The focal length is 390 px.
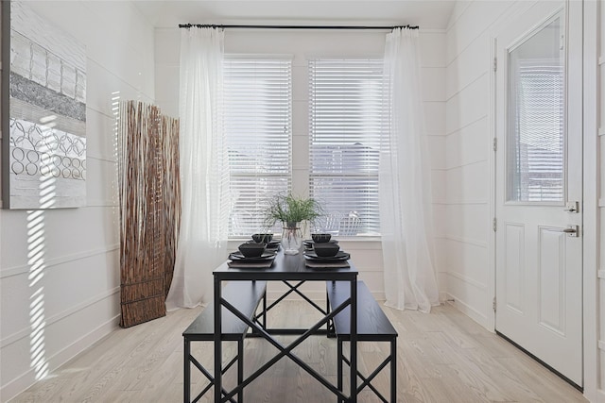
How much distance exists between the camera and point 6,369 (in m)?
2.02

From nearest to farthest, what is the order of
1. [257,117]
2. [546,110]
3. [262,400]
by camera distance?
[262,400], [546,110], [257,117]

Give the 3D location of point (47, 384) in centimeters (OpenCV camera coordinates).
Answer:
(-144, 103, 220)

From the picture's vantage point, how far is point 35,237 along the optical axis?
7.35 feet

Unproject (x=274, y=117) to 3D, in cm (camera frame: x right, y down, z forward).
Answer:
(-29, -87, 402)

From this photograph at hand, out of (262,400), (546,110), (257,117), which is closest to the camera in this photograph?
(262,400)

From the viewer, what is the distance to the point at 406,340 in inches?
113

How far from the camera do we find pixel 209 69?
3.81m

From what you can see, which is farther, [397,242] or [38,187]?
[397,242]

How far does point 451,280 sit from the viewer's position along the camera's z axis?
12.8 feet

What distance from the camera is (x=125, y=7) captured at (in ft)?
11.0

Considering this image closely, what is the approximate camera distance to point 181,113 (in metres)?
3.80

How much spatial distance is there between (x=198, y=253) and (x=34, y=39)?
84.9 inches

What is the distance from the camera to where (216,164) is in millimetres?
3799

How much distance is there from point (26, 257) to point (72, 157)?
2.34ft

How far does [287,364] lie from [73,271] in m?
1.56

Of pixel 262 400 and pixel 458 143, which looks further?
pixel 458 143

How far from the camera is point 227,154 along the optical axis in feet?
12.8

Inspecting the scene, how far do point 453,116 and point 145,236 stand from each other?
3073mm

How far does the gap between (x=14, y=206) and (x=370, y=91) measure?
3.17 meters

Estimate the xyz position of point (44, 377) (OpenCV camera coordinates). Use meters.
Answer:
(-1.51, 1.03, 2.28)

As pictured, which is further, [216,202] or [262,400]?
[216,202]

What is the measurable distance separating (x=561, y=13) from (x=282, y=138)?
2.49m
